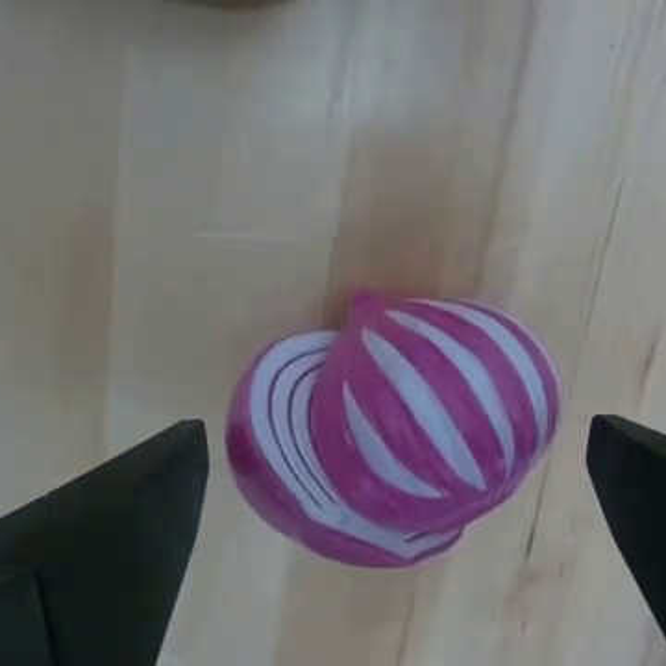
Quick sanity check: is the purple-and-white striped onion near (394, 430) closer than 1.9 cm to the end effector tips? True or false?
True.
